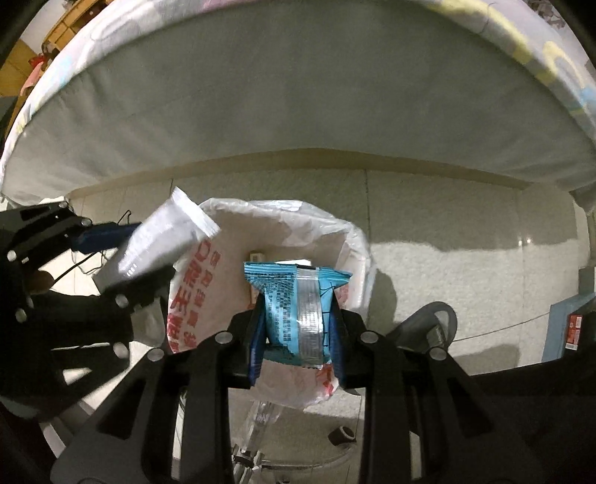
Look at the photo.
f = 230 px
Prompt: delta depth pixel (368, 225) vs pixel (202, 259)?
Response: About 169 millimeters.

Prompt: At what distance from the camera does the open bag at (275, 227) appear?
Response: About 288 millimeters.

Prompt: Which of these two is further from the camera: the blue packet at (298, 302), pixel (435, 315)?
Response: Pixel (435, 315).

Prompt: Please give distance of pixel (474, 331) from pixel (435, 315).
Response: About 168 millimeters.

Prompt: I'm wondering how far pixel (368, 225) is from the blue packet at (298, 302).
Response: About 404 millimeters.

Prompt: What's the z-distance of pixel (107, 243) from the camera?
Response: About 113 millimeters.

